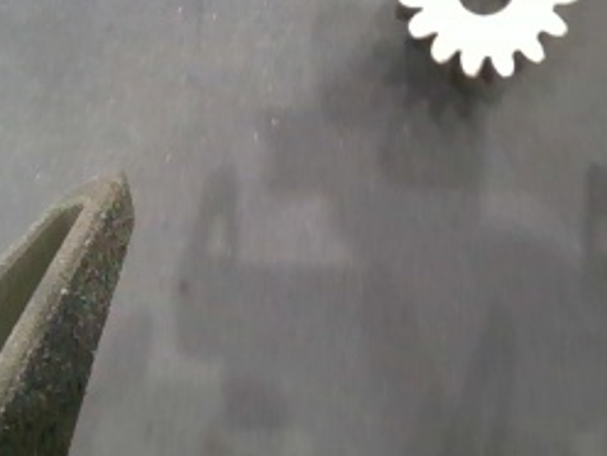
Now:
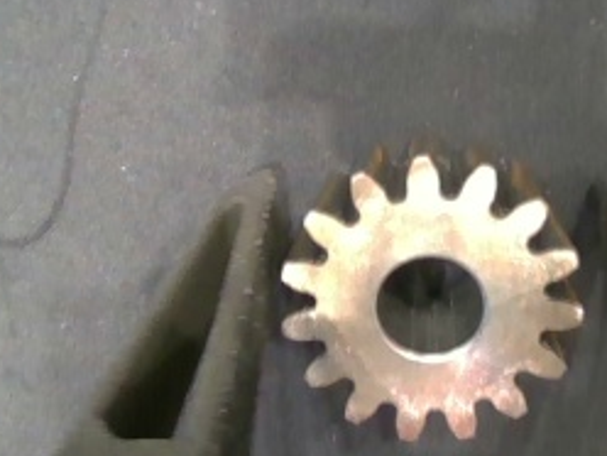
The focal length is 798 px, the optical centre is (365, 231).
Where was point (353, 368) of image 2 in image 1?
[439, 25]
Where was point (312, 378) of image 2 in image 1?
[412, 31]
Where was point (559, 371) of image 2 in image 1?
[563, 31]
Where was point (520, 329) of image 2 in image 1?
[540, 2]
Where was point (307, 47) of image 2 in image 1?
out of view
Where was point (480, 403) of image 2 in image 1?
[505, 104]
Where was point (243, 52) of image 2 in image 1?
out of view
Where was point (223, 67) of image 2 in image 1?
out of view
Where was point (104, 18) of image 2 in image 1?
out of view
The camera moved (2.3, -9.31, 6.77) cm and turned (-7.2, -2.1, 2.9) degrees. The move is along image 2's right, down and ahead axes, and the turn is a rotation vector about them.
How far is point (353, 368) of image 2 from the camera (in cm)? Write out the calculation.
Same point in image 1: (439, 25)
Lens distortion: small
With the camera's turn undone = (439, 25) rotated by (7.2, 2.1, -2.9) degrees = (459, -92)
Shift in y = -92 − 368 = -460 px
Pixels from centre = -92 − 231 = -323 px
Depth = (focal length × move down − pixels from centre × move ahead) ÷ shift = (798 × (-9.31) − (-323) × 6.77) ÷ (-460) = (-7429.38 − (-2186.71)) ÷ (-460) = -5242.67 ÷ (-460) = 11.4 cm
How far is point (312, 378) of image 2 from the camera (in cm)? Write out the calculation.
Same point in image 1: (412, 31)
Lens distortion: small
With the camera's turn undone = (412, 31) rotated by (7.2, 2.1, -2.9) degrees = (431, -83)
Shift in y = -83 − 378 = -461 px
Pixels from centre = -83 − 231 = -314 px
Depth = (focal length × move down − pixels from centre × move ahead) ÷ shift = (798 × (-9.31) − (-314) × 6.77) ÷ (-461) = (-7429.38 − (-2125.78)) ÷ (-461) = -5303.6 ÷ (-461) = 11.5 cm
